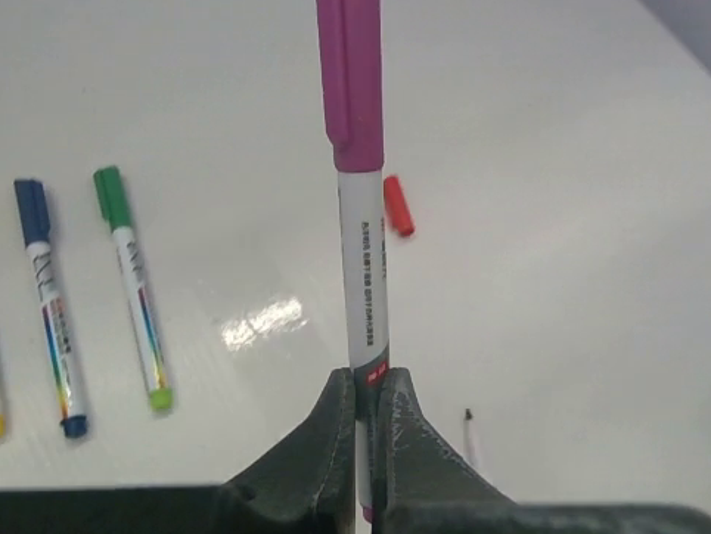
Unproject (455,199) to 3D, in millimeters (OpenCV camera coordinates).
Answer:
(69, -46, 394)

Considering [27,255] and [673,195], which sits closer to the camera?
[27,255]

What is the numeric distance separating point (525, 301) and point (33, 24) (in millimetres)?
358

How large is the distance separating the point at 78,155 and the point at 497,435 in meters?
0.284

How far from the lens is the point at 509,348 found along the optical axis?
344mm

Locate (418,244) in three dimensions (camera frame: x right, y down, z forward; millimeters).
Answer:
(41, -14, 367)

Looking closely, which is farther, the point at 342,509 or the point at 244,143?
the point at 244,143

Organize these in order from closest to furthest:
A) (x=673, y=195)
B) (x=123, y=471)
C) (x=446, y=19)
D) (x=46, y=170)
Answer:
(x=123, y=471) < (x=46, y=170) < (x=673, y=195) < (x=446, y=19)

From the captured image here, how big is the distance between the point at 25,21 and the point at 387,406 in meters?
0.386

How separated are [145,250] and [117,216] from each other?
0.022 meters

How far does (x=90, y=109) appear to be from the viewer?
1.172 ft

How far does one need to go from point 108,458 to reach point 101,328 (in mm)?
64

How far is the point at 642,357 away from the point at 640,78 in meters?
0.306

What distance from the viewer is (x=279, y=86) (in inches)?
15.99

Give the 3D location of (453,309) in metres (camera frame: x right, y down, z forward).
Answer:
(0.061, 0.026, 0.349)

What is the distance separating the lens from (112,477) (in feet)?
0.852

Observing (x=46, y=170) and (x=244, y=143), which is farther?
(x=244, y=143)

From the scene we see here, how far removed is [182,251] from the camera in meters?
0.324

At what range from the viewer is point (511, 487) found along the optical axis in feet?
0.983

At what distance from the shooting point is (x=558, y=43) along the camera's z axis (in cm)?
52.5

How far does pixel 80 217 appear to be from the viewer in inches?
12.58

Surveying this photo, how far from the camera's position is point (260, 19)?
0.436 metres

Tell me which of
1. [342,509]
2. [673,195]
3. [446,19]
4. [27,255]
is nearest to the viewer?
[342,509]
